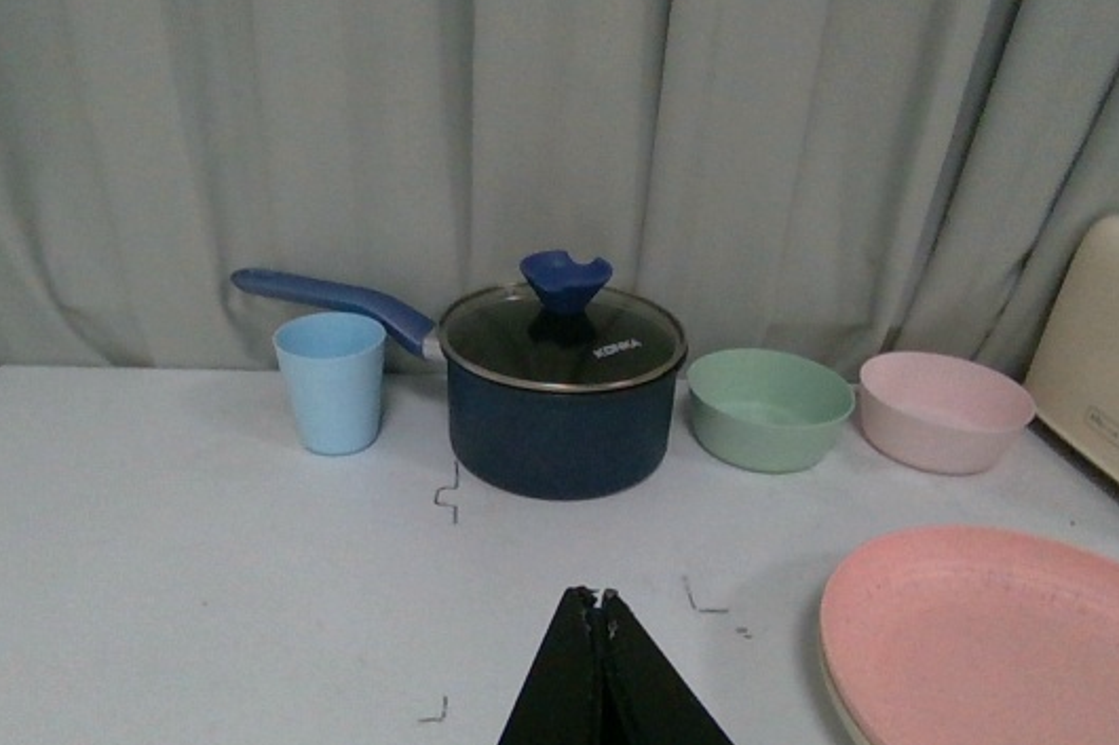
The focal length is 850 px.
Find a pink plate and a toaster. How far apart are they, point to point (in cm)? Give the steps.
Pink plate: pixel (1001, 659), depth ≈ 43.4 cm
Toaster: pixel (1101, 372), depth ≈ 58.8 cm
Offset in the image plane ≈ 22.7 cm
Depth offset = 58.8 − 43.4 = 15.4 cm
Total distance = √(offset in the image plane² + depth offset²) = √(22.7² + 15.4²) = 27.4 cm
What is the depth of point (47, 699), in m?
0.418
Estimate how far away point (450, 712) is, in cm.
41.3
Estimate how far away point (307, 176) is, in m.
0.596
